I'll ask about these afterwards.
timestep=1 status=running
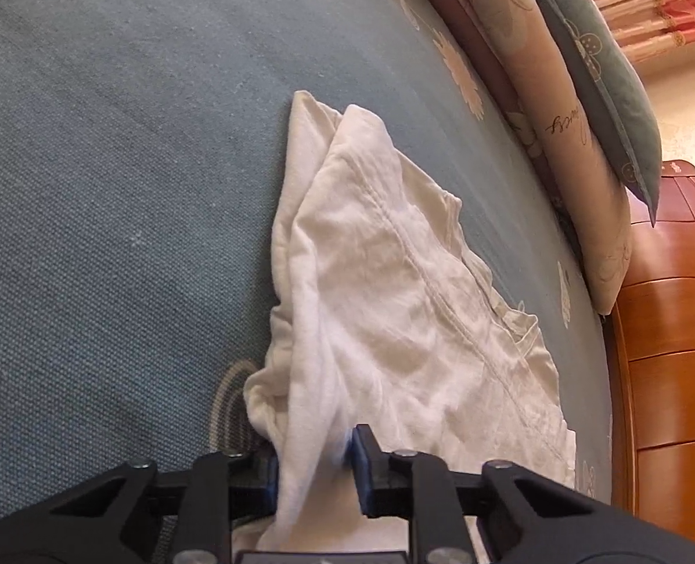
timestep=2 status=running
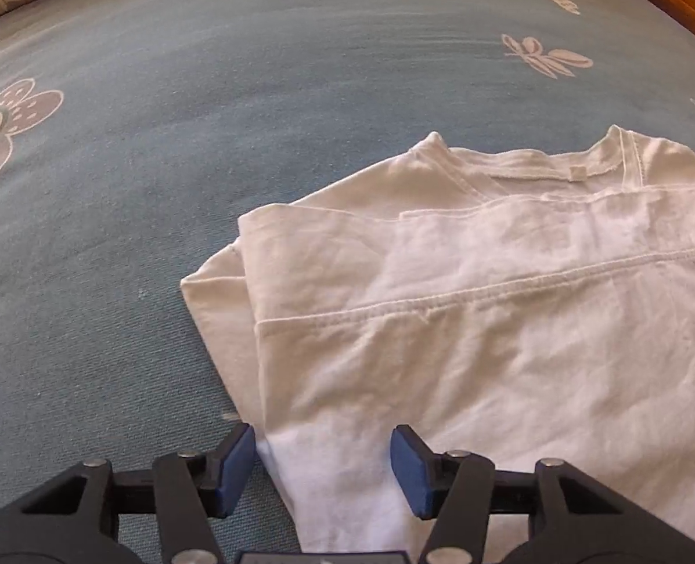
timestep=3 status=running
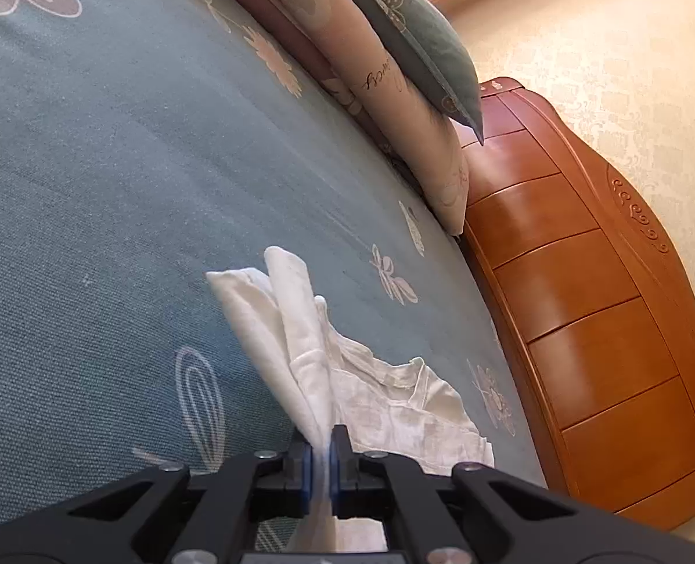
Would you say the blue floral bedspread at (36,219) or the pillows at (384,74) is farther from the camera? the pillows
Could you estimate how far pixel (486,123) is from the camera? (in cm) ~149.7 centimeters
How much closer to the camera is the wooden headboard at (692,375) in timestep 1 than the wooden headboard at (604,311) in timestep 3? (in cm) 21.2 centimeters
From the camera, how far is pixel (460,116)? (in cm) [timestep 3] ~98.7 centimeters
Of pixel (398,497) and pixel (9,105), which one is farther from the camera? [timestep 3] pixel (9,105)
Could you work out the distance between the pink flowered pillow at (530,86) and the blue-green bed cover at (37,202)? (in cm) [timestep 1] ~73.4 centimeters
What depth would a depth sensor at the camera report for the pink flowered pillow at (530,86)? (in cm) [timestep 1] ~62.6 centimeters
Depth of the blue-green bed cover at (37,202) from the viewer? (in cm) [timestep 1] ~8.7 centimeters
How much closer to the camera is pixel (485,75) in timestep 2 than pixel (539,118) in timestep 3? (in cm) 113.2 centimeters
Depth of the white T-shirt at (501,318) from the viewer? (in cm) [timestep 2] ~18.7 centimeters
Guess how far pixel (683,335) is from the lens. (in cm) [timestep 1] ~92.1 centimeters
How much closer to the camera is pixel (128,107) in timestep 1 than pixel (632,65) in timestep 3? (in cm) 121.5 centimeters
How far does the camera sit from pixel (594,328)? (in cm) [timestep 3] ~104.9 centimeters
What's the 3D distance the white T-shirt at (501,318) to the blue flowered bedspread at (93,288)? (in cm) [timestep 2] ~19.2 centimeters
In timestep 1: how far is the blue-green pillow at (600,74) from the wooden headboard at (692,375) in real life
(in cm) ~78.8 centimeters
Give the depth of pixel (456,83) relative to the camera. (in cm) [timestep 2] ~30.1 centimeters
